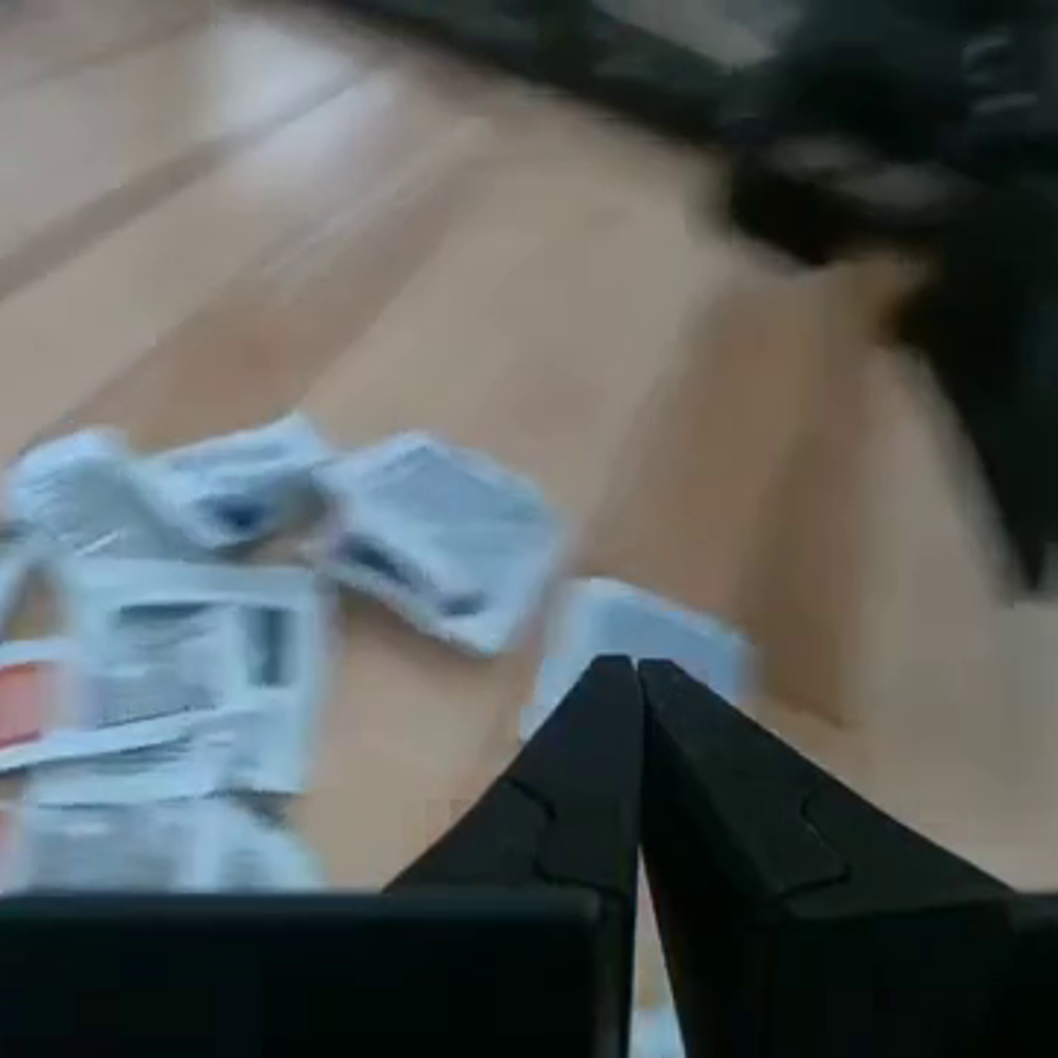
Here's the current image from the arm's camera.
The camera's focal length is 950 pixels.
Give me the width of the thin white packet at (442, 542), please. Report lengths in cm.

6.2

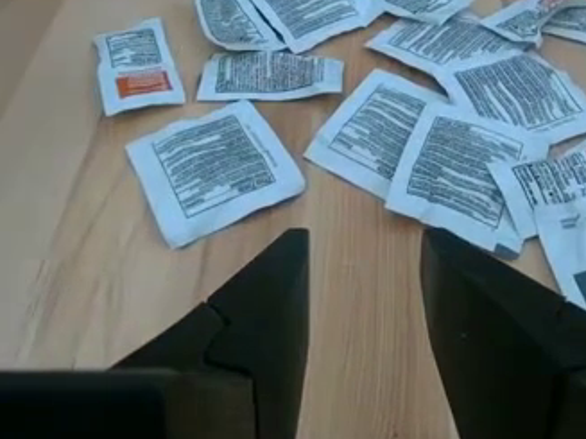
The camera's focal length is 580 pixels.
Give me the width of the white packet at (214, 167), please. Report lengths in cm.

5.3

